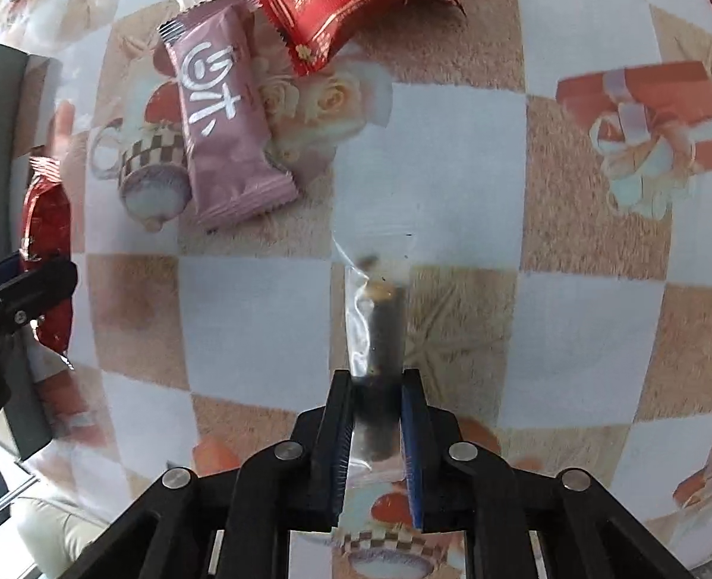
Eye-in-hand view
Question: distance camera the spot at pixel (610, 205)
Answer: Approx. 10.9 centimeters

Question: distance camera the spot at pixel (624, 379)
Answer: Approx. 12.0 centimeters

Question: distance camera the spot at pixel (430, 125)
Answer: Approx. 11.4 centimeters

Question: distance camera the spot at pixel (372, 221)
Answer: Approx. 12.4 centimeters

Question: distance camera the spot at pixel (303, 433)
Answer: Approx. 9.0 centimeters

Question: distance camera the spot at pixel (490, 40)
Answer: Approx. 10.3 centimeters

